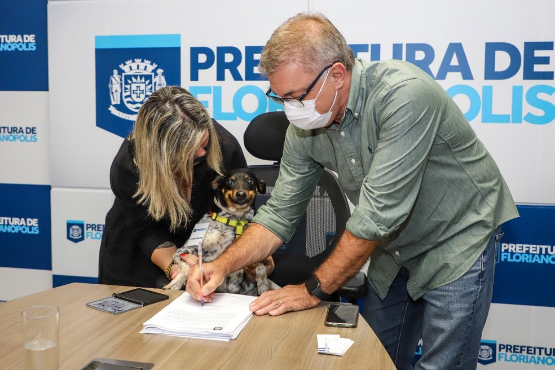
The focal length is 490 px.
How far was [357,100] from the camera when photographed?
162cm

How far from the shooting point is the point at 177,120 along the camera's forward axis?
211 centimetres

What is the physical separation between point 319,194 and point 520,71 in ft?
4.59

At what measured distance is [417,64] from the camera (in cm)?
277

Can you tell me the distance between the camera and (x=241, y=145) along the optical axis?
3.06 m

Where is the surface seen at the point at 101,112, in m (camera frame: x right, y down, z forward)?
(-1.15, -0.47, 3.19)

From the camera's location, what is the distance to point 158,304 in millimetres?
1575

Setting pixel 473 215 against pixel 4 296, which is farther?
pixel 4 296

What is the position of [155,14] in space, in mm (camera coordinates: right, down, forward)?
(-758, -1063, 3037)

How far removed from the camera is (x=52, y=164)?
10.7 ft

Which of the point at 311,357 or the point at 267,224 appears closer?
the point at 311,357

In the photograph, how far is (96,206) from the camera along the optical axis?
10.6 feet

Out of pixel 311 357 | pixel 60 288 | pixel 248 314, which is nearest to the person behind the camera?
pixel 311 357

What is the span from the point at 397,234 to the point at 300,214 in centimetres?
40

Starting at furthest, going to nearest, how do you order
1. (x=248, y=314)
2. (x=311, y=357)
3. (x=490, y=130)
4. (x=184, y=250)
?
(x=490, y=130) → (x=184, y=250) → (x=248, y=314) → (x=311, y=357)

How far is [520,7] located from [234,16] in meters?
1.60

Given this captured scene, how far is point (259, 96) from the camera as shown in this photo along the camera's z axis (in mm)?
2973

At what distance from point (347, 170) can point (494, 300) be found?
5.36 feet

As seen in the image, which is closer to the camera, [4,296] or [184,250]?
[184,250]

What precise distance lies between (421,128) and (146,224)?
1.42 m

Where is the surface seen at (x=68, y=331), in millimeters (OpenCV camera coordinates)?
(-582, 407, 1356)

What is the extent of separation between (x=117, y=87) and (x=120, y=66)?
136 mm

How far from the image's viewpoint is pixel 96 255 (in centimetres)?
330
